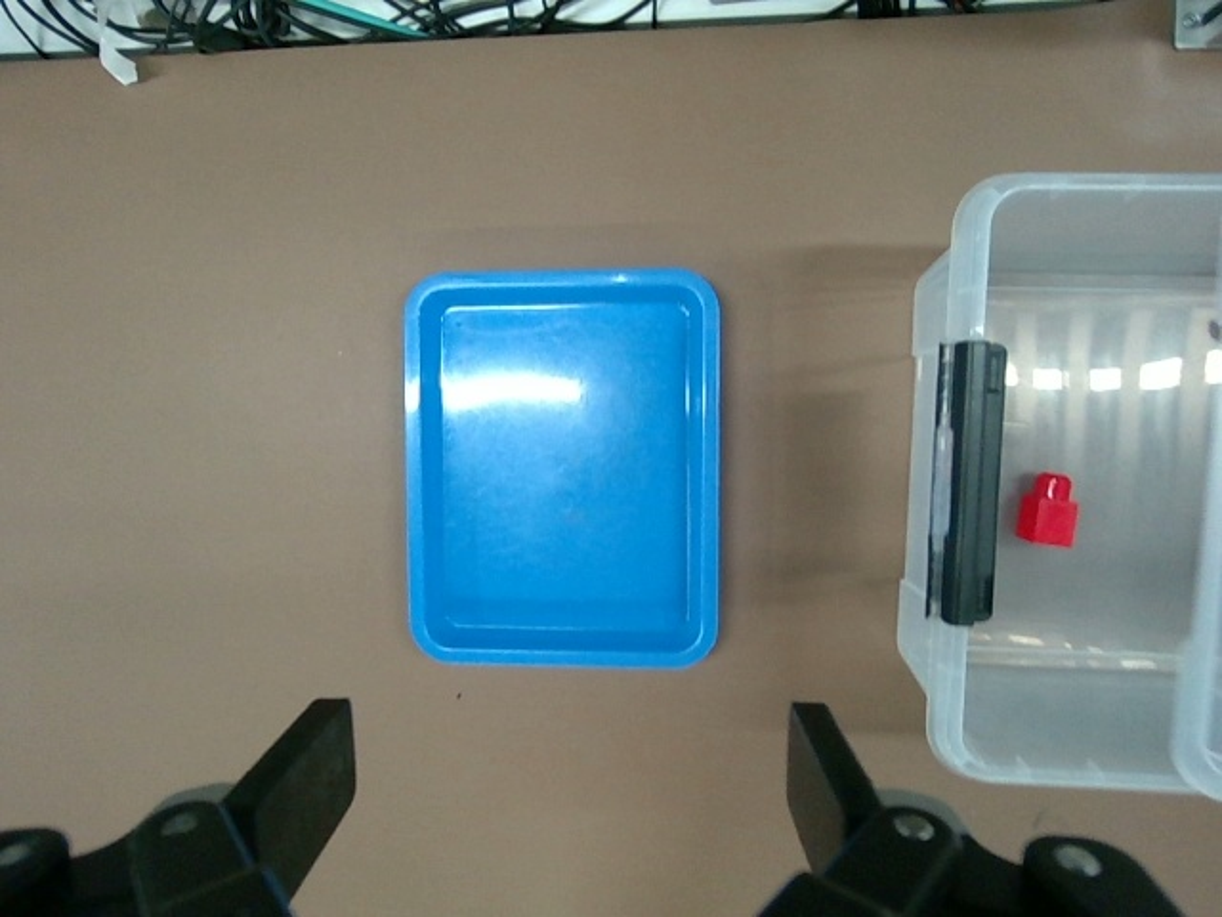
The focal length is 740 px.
- the red block located at x=1045, y=514 maximum length: 57 millimetres
- the blue tray located at x=562, y=386 real width: 263 millimetres
- camera-to-box located at x=1075, y=677 distance: 606 millimetres
- the red block located at x=1045, y=514 / the box located at x=1075, y=677 distance: 143 millimetres
